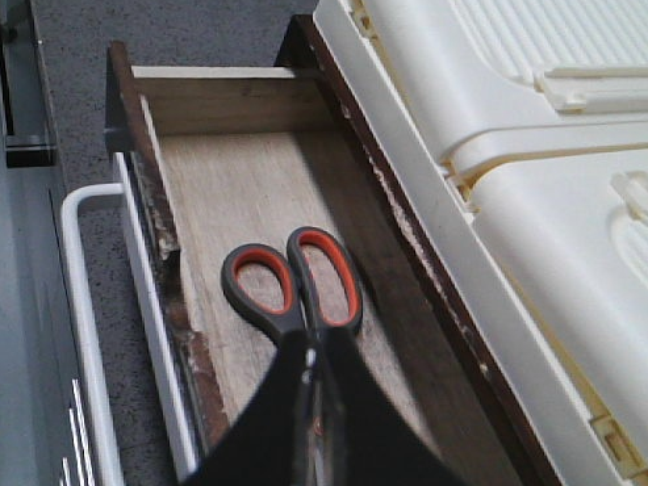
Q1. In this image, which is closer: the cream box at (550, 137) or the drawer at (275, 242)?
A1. the cream box

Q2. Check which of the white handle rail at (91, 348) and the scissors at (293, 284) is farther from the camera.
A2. the scissors

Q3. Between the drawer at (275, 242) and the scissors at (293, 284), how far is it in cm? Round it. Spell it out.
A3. four centimetres

